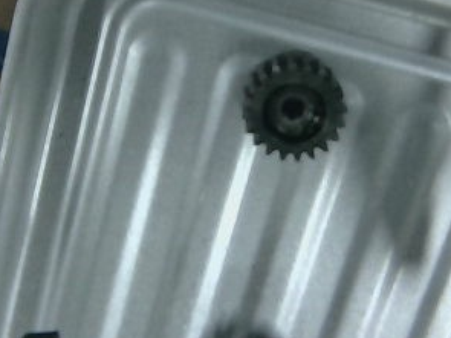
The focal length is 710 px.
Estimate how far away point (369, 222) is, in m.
0.157
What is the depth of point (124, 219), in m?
0.161
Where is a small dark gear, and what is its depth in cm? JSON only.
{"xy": [294, 109], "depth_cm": 14.6}
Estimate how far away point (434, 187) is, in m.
0.155
